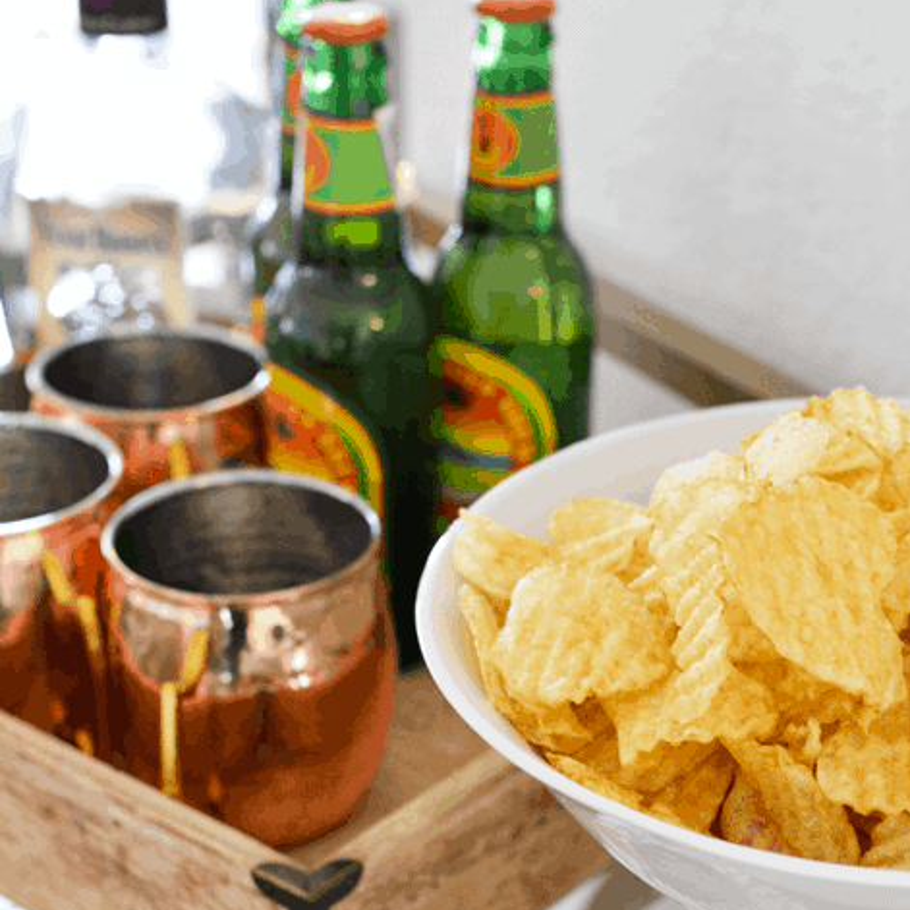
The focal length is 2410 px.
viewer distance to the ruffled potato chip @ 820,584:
48.6 centimetres
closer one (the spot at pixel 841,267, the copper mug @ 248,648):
the copper mug @ 248,648
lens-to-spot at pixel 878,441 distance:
55.3 centimetres
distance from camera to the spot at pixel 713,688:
49.0 centimetres
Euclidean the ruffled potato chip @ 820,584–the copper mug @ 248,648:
15.9 centimetres
